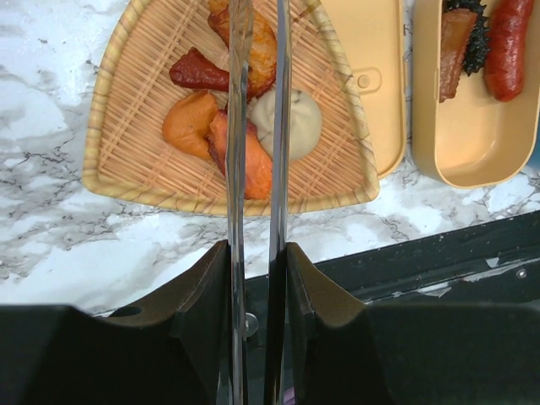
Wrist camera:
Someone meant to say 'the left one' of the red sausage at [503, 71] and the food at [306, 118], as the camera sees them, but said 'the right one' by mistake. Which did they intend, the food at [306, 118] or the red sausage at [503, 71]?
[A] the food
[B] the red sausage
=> A
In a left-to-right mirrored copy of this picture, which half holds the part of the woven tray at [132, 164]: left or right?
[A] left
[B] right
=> B
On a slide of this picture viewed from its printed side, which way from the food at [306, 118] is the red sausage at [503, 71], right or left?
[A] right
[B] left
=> A
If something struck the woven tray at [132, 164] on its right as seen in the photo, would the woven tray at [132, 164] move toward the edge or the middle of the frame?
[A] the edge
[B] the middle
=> A
